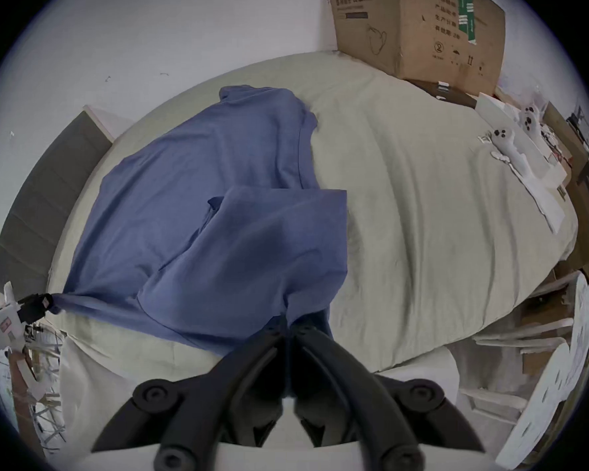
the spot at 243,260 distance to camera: 0.16 meters
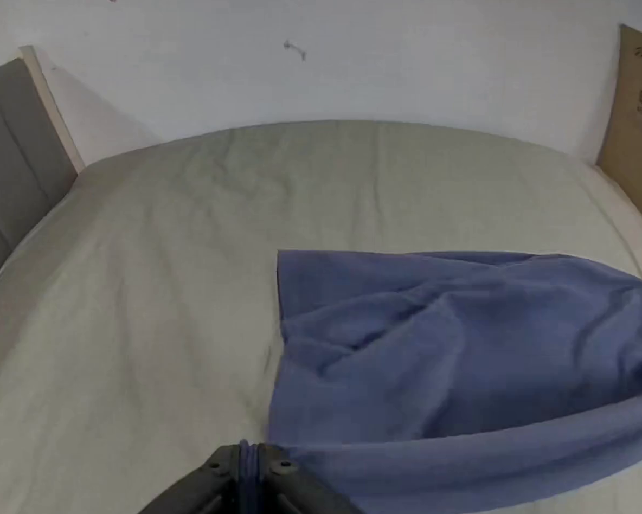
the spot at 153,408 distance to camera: 0.19 meters
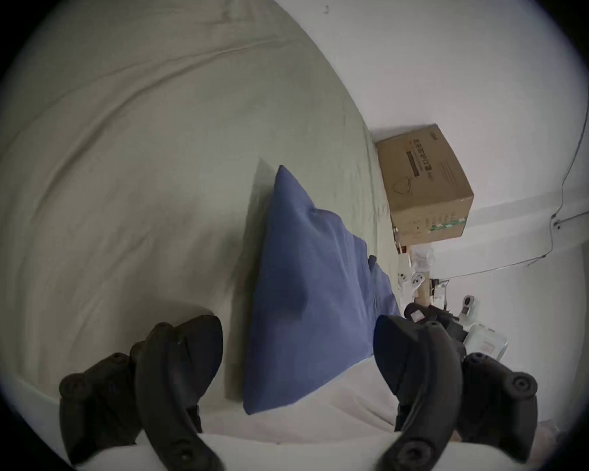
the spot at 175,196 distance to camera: 0.09 meters
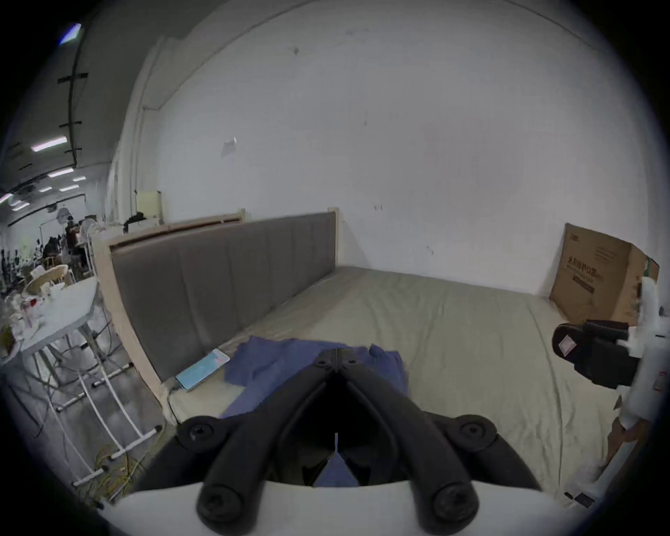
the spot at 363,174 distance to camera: 1.10 meters
